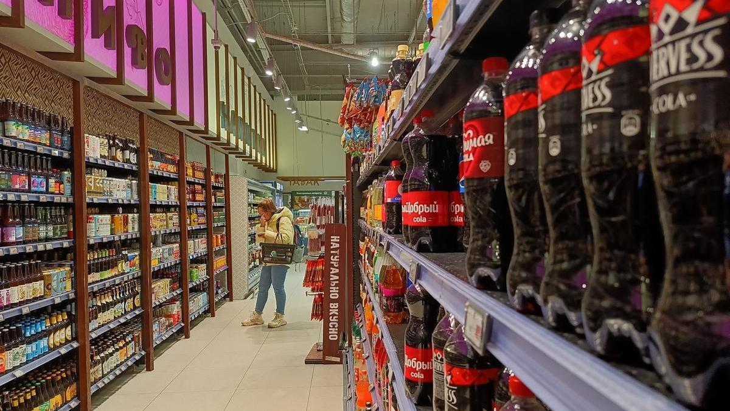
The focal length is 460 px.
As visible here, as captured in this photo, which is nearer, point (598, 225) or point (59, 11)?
point (598, 225)

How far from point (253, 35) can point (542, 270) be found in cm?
602

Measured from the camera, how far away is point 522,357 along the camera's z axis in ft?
1.86

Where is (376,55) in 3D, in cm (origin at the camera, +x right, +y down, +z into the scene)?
(22, -281, 865)

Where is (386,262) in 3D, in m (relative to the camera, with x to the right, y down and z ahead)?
(0.11, 0.29, 2.35)

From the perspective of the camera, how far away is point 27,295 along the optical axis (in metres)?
2.98

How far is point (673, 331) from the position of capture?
37 centimetres

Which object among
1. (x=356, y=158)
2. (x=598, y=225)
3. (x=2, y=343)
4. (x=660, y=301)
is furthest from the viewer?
(x=356, y=158)

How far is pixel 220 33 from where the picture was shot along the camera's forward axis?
8.00 m

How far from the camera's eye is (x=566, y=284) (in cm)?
54

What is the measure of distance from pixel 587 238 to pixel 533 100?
0.20 metres

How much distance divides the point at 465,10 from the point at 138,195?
14.6 ft

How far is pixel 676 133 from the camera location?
0.37 m

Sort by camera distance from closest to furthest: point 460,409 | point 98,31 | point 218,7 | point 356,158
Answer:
point 460,409 < point 98,31 < point 356,158 < point 218,7

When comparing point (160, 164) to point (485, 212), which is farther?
point (160, 164)

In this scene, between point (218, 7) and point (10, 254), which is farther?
point (218, 7)

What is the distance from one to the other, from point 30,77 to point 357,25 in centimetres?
808

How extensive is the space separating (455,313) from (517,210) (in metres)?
0.24

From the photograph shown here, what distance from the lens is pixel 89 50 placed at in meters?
3.37

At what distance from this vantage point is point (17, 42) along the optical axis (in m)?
2.93

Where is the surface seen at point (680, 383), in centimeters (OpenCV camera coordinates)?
(24, 14, 35)

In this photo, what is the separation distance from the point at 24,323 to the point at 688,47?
3.77 m

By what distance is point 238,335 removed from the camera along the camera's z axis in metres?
5.67
